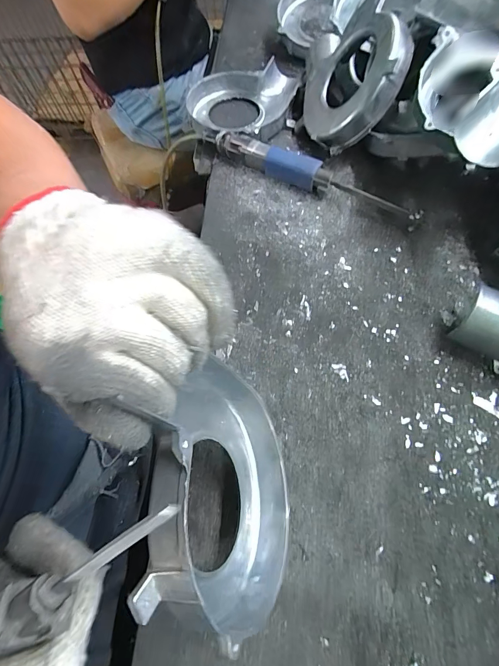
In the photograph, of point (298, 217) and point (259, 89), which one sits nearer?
point (298, 217)

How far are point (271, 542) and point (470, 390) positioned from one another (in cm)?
22.5

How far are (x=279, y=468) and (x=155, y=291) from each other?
20.2 centimetres

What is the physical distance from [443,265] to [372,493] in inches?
10.01

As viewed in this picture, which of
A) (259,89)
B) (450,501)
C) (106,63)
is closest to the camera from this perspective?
(450,501)

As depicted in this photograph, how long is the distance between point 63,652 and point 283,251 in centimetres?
37.4

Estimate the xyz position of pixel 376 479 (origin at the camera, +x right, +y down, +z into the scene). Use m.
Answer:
(0.109, 0.126, 0.292)

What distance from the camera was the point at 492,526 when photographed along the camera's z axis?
0.890 ft

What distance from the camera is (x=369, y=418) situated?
1.030ft

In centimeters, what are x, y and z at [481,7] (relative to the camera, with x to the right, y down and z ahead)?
(24.0, -33.6, 35.1)

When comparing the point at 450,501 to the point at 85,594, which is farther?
the point at 450,501

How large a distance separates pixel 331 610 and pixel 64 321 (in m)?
0.280

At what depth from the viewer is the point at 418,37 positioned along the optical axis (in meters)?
0.390

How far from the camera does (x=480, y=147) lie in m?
0.311

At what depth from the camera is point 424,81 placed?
0.373 metres

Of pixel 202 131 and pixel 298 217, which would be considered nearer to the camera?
pixel 298 217

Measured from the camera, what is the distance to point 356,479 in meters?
0.293

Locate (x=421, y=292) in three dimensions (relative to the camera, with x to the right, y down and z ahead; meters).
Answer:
(0.185, -0.043, 0.366)

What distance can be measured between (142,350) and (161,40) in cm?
81.1

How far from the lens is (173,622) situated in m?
0.259

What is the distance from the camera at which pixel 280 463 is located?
292 millimetres

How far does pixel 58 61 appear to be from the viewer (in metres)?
1.351

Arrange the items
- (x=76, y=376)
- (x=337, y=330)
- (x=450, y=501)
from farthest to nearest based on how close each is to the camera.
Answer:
(x=337, y=330) > (x=450, y=501) > (x=76, y=376)
